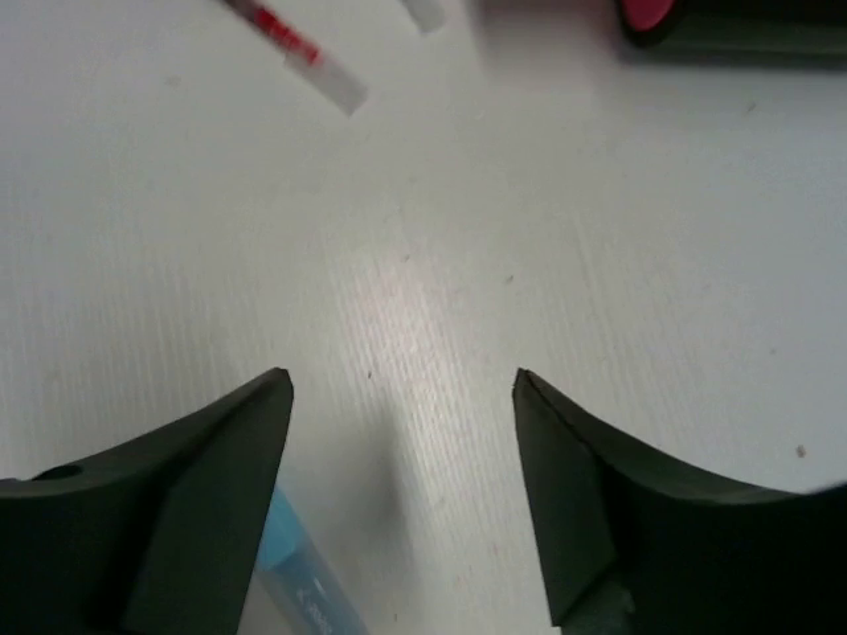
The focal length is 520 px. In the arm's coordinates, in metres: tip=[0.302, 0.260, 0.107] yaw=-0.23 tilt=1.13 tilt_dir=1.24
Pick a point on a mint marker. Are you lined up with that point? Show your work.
Mint marker: at (293, 569)
Where the gripper would land if lowered straight down: (365, 406)
Error right in the picture ≈ -0.027 m
Error up in the picture ≈ -0.067 m
Picture right, in the arm's axes = (cos(yaw), sin(yaw)) = (cos(-0.23), sin(-0.23)) = (0.974, -0.228)
Picture up, in the arm's axes = (-sin(yaw), cos(yaw)) = (0.228, 0.974)
Move = error right × picture right + error up × picture up = -0.027 × (0.974, -0.228) + (-0.067) × (0.228, 0.974) = (-0.042, -0.059) m
New position = tip + move = (0.302, 0.260) + (-0.042, -0.059) = (0.260, 0.201) m
Distance to move = √((-0.042)² + (-0.059)²) = 0.072 m
Lined up (within 0.02 m)? 0.072 ≥ 0.02, so no
